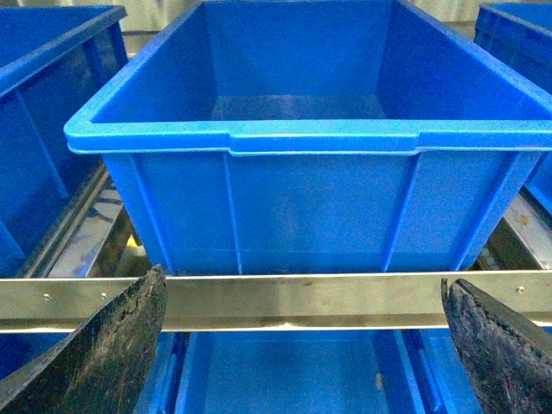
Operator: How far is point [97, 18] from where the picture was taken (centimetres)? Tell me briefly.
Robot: From the lens, point [97, 18] is about 51.3 cm away.
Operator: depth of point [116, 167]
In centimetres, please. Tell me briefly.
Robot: The photo places point [116, 167] at a depth of 24.4 cm.
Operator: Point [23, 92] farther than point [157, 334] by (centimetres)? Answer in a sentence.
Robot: How much farther point [23, 92] is than point [157, 334] from the camera: 25.9 cm.
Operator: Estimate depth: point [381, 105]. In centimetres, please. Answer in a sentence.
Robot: The distance from the camera to point [381, 105] comes out to 61.4 cm.
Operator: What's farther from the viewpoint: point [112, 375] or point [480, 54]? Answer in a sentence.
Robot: Out of point [112, 375] and point [480, 54], the one further from the camera is point [480, 54].
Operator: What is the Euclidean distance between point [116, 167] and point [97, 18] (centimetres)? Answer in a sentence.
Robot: A straight line from point [116, 167] to point [97, 18] would be 40.5 cm long.
